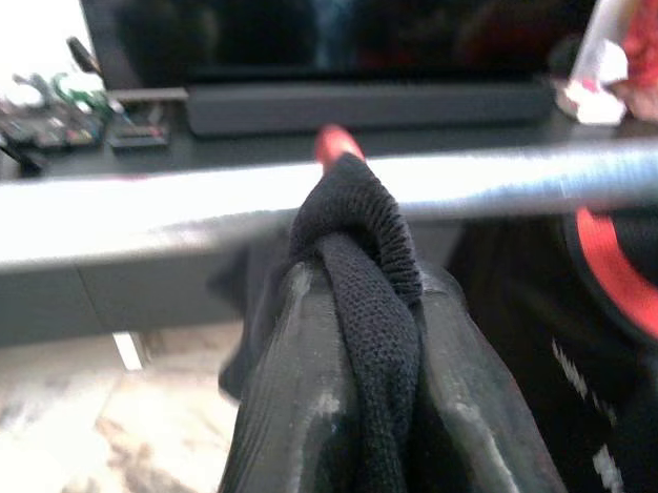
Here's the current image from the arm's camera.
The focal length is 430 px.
Operator: What's the depth to pixel (397, 300)?
a: 3.6 inches
b: 7.4 inches
c: 2.5 inches
d: 5.2 inches
Robot: c
Operator: How far into the scene is pixel (384, 386), counting from the camera?
a: 2.2 inches
b: 1.2 inches
c: 0.3 inches
d: 0.6 inches
Robot: a
Operator: How far back from the lens is pixel (165, 372)?
a: 76.0 inches
b: 40.4 inches
Robot: b
Operator: Tell me the distance from the viewpoint to pixel (97, 56).
a: 30.4 inches
b: 66.1 inches
Robot: a
Operator: How far apart, point to point, are pixel (165, 372) and pixel (521, 14)?
a: 67.1 inches
b: 44.6 inches
Robot: b
Operator: Guess how far pixel (69, 402) is from the lens.
a: 37.8 inches
b: 25.2 inches
Robot: a
Operator: Depth reading at pixel (553, 21)?
a: 35.4 inches
b: 19.8 inches
c: 11.1 inches
Robot: a
